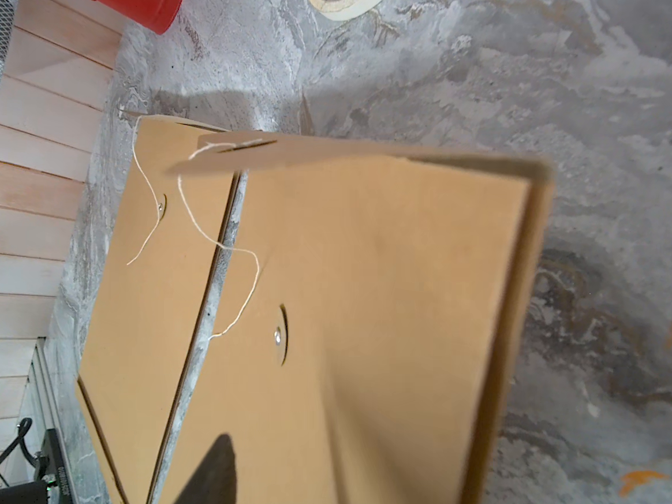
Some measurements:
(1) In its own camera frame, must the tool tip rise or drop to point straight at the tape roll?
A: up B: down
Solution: A
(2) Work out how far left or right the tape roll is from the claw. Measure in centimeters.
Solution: 1.2 cm right.
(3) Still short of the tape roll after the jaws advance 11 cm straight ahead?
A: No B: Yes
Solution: B
